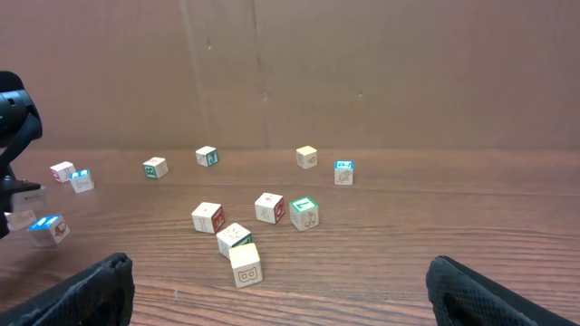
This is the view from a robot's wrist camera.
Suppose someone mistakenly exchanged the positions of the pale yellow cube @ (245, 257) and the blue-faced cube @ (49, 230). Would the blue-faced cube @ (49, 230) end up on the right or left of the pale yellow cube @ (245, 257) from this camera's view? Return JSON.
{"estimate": "right"}

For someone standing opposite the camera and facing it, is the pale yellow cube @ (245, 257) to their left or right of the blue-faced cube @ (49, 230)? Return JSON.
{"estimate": "left"}

